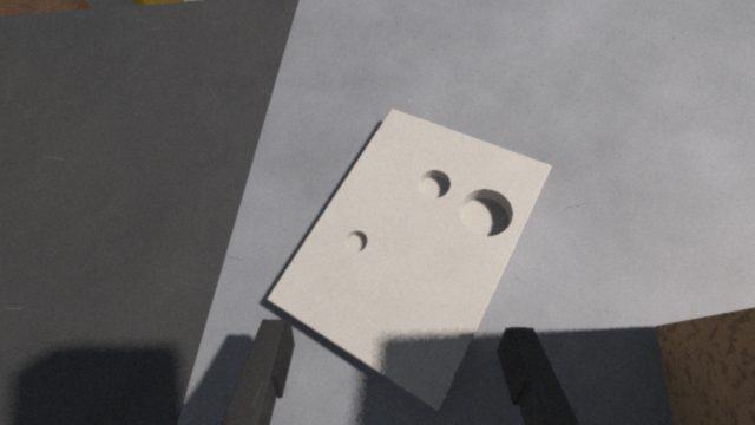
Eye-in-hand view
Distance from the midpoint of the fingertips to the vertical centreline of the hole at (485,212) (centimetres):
6.8
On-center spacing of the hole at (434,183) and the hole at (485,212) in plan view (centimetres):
2.8
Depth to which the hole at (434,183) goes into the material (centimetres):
0.7
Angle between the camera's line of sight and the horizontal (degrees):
65
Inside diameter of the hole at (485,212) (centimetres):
2.4
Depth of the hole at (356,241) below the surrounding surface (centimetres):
0.4
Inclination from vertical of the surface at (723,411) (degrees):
0
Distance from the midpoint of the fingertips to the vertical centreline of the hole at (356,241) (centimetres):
4.8
